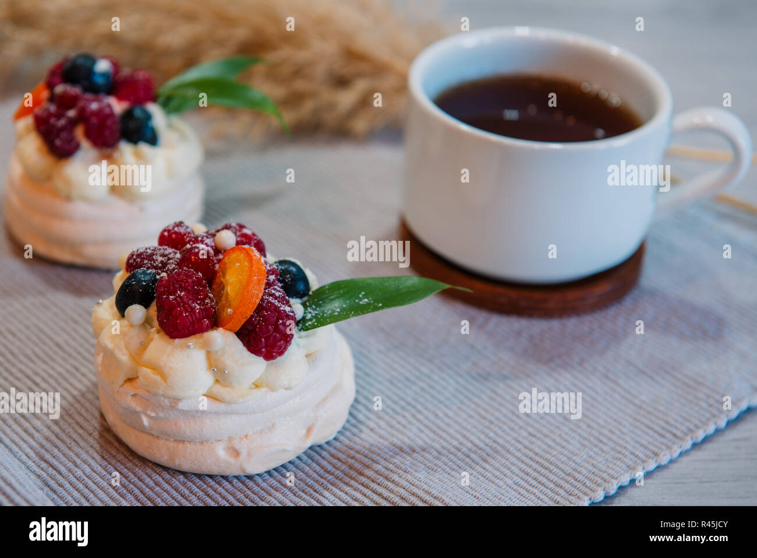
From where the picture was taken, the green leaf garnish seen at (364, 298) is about 13.5 in away.
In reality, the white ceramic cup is 3.2 in wide.
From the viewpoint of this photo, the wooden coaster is 15.7 in away.
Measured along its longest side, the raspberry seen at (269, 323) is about 1.0 in.
